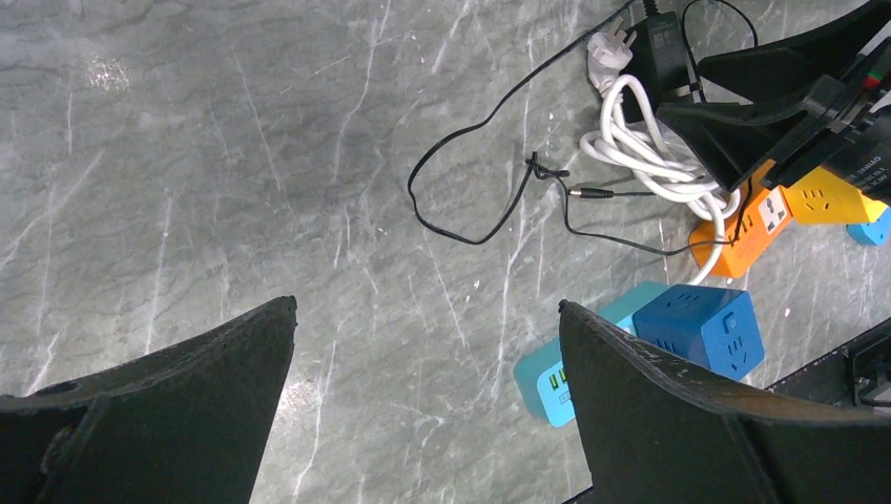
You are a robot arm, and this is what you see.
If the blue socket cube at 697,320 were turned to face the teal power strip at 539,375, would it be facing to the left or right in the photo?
left

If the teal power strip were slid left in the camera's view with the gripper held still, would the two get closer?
yes

